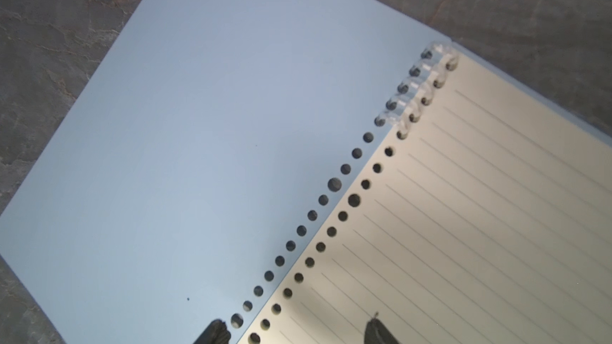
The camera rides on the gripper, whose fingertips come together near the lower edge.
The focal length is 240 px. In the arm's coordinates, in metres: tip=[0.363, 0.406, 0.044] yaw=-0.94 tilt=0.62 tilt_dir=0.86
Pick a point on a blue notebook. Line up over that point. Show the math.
Blue notebook: at (273, 127)
Going straight down, the gripper lands at: (306, 307)
Offset right in the picture: about -0.019 m
Offset up in the picture: about 0.092 m
Picture right, in the arm's axes = (cos(yaw), sin(yaw)) = (cos(-0.94), sin(-0.94)) = (0.590, -0.808)
Picture up, in the arm's axes = (-sin(yaw), cos(yaw)) = (0.808, 0.590)
Move = offset right * picture right + offset up * picture up = -0.019 * (0.590, -0.808) + 0.092 * (0.808, 0.590) = (0.063, 0.070) m
New position = tip + move = (0.363, 0.406) + (0.063, 0.070) = (0.426, 0.476) m
Distance to move = sqrt(0.063^2 + 0.070^2) = 0.094 m
Lined up to begin with (within 0.02 m)? 0.094 >= 0.02, so no
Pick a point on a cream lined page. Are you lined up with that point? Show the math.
Cream lined page: at (488, 243)
Going straight down, the gripper lands at: (306, 307)
Offset right in the picture: about 0.087 m
Offset up in the picture: about 0.032 m
Picture right, in the arm's axes = (cos(yaw), sin(yaw)) = (cos(-0.94), sin(-0.94)) = (0.590, -0.808)
Picture up, in the arm's axes = (-sin(yaw), cos(yaw)) = (0.808, 0.590)
Move = offset right * picture right + offset up * picture up = 0.087 * (0.590, -0.808) + 0.032 * (0.808, 0.590) = (0.077, -0.051) m
New position = tip + move = (0.363, 0.406) + (0.077, -0.051) = (0.440, 0.355) m
Distance to move = sqrt(0.077^2 + (-0.051)^2) = 0.092 m
Lined up (within 0.02 m)? 0.092 >= 0.02, so no
